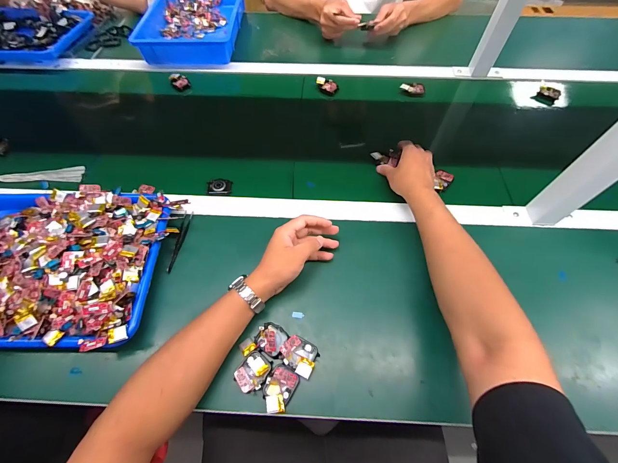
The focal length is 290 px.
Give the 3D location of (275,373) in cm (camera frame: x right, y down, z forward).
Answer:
(-4.4, 18.8, 38.5)

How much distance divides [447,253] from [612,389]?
0.281m

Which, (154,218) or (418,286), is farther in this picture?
(154,218)

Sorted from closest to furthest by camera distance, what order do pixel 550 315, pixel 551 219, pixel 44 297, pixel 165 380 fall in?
pixel 165 380, pixel 44 297, pixel 550 315, pixel 551 219

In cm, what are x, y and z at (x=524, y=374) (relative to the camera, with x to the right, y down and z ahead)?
(19.9, 13.2, 26.9)

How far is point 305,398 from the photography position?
0.380 metres

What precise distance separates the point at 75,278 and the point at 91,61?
0.645 meters

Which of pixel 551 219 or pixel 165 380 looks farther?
pixel 551 219

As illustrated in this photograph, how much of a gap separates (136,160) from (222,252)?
33.2 cm

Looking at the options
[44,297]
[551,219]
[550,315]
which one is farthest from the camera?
[551,219]

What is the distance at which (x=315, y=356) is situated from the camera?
1.307 feet

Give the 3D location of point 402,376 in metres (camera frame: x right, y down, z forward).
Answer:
(0.124, 0.192, 0.386)

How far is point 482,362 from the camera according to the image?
11.75 inches

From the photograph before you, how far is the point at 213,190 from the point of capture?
0.543 meters

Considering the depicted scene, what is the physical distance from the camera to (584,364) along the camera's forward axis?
39.1 cm

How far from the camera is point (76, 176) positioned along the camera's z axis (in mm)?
569

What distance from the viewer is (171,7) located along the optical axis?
33.44 inches

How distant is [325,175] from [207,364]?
378 mm

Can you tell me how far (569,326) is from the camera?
16.75 inches

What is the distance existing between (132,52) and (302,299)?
0.880 meters

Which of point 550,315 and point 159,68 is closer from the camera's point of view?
point 550,315

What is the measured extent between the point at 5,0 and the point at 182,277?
1.064 meters

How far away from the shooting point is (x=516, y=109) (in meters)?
0.728
